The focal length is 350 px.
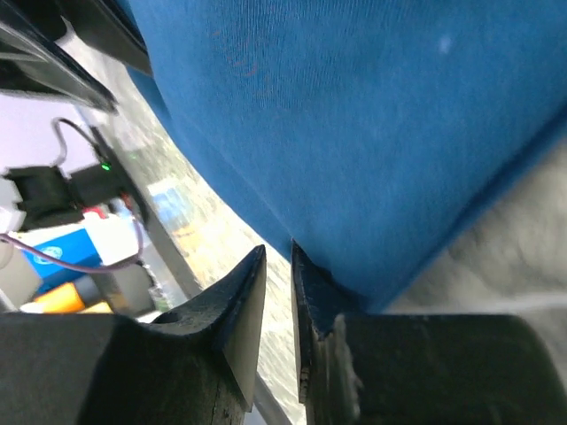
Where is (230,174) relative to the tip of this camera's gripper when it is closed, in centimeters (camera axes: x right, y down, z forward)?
(-2.1, -3.4, 0.6)

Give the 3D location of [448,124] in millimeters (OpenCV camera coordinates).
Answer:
(32, -18, 71)

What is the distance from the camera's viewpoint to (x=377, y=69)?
0.077m

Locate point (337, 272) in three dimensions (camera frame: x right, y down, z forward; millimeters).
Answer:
(16, 21, 119)

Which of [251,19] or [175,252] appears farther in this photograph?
[175,252]

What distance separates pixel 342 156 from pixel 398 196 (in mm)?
20

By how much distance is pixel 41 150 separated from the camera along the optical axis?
75.2 cm

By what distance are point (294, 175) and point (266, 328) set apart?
17.9cm

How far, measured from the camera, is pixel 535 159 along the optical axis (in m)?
0.063

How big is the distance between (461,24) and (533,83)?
0.053ft

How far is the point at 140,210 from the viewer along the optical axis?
497 millimetres

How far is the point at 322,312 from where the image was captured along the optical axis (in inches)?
3.12

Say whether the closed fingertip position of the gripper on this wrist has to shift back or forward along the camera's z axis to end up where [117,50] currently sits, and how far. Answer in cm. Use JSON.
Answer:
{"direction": "forward", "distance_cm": 4.6}

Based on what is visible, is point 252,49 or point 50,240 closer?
point 252,49

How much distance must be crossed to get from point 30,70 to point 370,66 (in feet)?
0.623

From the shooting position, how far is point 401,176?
0.085m

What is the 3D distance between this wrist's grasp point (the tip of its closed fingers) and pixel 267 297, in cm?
8.7

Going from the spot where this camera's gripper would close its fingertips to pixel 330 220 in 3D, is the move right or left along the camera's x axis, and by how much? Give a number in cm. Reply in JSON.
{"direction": "right", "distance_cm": 1.8}

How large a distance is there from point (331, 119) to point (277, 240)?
0.071m

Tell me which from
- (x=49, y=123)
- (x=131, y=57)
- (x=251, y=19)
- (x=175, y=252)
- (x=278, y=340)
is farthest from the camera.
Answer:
(x=49, y=123)

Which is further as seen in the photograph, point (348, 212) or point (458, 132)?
point (348, 212)

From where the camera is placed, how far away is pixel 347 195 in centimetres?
10.3

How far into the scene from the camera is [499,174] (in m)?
0.068

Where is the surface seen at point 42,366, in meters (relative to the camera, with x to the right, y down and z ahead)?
(-0.022, 0.014, 0.031)

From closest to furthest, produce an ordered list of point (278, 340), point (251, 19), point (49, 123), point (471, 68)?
1. point (471, 68)
2. point (251, 19)
3. point (278, 340)
4. point (49, 123)

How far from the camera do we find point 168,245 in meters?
0.468

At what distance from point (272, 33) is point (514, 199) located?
0.235ft
